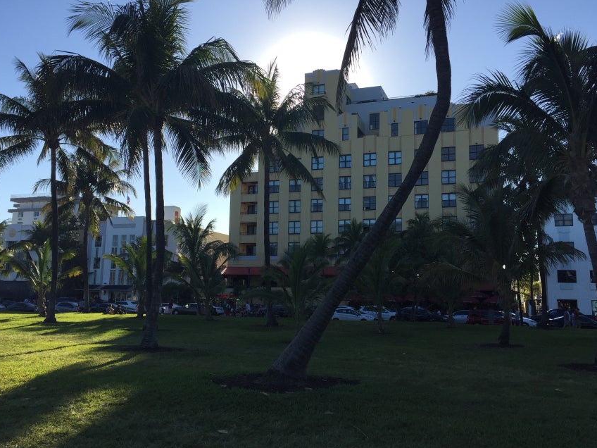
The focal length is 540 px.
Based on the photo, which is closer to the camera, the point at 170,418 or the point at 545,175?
the point at 170,418

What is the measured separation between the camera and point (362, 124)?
6082 cm

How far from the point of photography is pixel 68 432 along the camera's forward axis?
615 centimetres

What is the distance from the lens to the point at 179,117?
1751 centimetres

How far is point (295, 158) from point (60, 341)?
13.9 m

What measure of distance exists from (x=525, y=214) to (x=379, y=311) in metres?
10.0

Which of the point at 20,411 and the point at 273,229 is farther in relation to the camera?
the point at 273,229

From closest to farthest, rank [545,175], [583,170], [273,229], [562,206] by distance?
1. [583,170]
2. [545,175]
3. [562,206]
4. [273,229]

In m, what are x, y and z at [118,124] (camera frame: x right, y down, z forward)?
(-5.71, -3.17, 17.06)

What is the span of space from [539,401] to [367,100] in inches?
2369

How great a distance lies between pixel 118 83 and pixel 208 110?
2580mm

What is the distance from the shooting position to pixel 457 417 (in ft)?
23.3

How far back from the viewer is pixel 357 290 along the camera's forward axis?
22.7 m

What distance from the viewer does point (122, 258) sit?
3263 cm

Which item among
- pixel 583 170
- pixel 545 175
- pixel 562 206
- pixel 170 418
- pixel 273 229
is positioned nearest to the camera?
pixel 170 418

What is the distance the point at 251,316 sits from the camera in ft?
134

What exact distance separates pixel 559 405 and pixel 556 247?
13.9 m

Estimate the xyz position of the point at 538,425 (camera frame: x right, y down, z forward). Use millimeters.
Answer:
(2972, 2500, 6742)

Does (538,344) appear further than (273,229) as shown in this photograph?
No

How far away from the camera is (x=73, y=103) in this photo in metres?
15.3

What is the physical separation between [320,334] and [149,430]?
12.0ft

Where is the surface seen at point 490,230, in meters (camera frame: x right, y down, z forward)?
(6.44, 0.22, 18.16)

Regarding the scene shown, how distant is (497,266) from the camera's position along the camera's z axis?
60.0 ft
